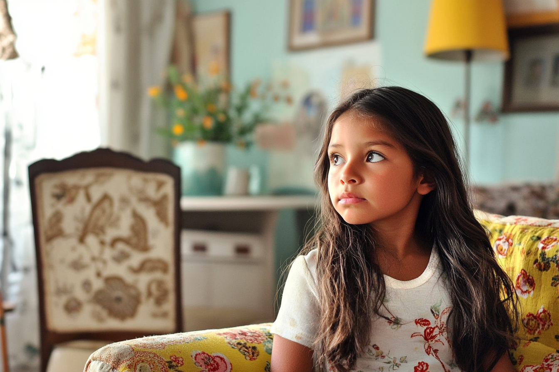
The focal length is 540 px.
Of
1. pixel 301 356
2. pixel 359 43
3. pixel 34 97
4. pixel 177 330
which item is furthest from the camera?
pixel 359 43

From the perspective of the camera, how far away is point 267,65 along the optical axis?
2.89 m

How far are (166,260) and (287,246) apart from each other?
128cm

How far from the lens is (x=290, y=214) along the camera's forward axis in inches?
111

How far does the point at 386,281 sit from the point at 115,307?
3.28 ft

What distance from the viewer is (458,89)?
2.42 meters

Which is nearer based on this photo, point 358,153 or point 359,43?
point 358,153

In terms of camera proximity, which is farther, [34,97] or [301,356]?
[34,97]

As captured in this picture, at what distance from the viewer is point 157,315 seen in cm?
159

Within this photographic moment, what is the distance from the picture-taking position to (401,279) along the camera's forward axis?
2.85 ft

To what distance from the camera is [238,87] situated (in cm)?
297

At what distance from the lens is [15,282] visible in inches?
83.8

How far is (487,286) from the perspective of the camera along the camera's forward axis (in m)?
0.86

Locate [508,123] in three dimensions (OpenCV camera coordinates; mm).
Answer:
(983, -271, 2334)

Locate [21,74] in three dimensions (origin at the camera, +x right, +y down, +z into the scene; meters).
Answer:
(-0.99, -0.43, 2.08)

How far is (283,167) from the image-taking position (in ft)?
9.39

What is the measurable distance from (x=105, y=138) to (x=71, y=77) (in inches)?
12.0

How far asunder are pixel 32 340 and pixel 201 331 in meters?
1.58

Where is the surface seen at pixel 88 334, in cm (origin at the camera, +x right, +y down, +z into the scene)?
(-55, 43, 157)

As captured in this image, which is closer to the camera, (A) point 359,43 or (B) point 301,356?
(B) point 301,356

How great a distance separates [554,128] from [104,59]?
197cm

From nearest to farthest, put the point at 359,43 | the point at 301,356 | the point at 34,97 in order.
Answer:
the point at 301,356 → the point at 34,97 → the point at 359,43

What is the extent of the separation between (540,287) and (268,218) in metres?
1.38
